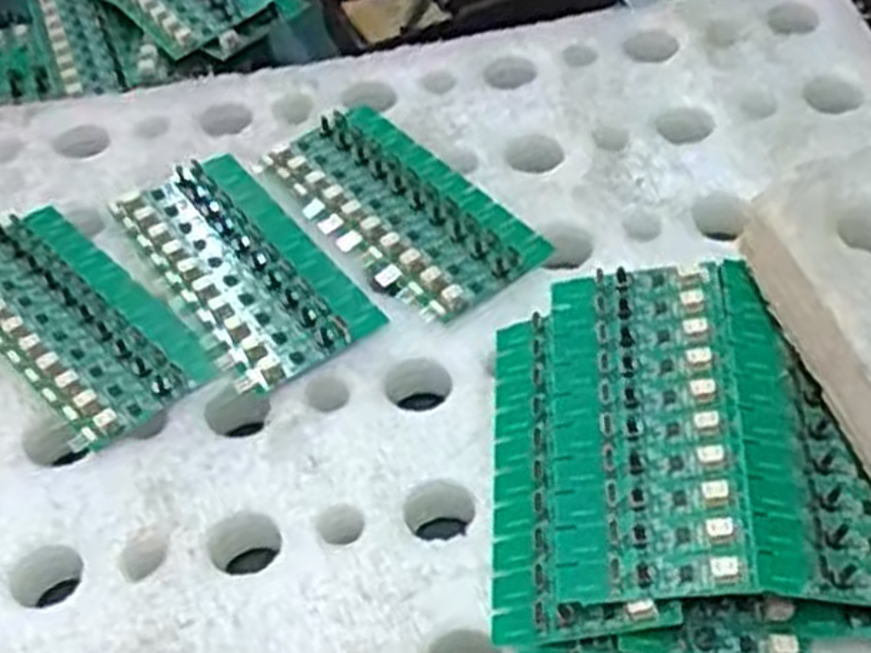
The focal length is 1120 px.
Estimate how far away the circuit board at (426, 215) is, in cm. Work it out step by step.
Endpoints: (295, 138), (498, 294)
True size: about 11.2 cm
Size in pixels = sqrt((498 - 295)^2 + (294 - 138)^2) = 256 px
Depth = focal length * true size / size in pixels = 1120 * 11.2 / 256 = 49.0 cm
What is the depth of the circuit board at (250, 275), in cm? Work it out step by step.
Endpoints: (180, 164), (321, 364)
True size: about 10.4 cm
Size in pixels = sqrt((321 - 180)^2 + (364 - 164)^2) = 245 px
Depth = focal length * true size / size in pixels = 1120 * 10.4 / 245 = 47.5 cm
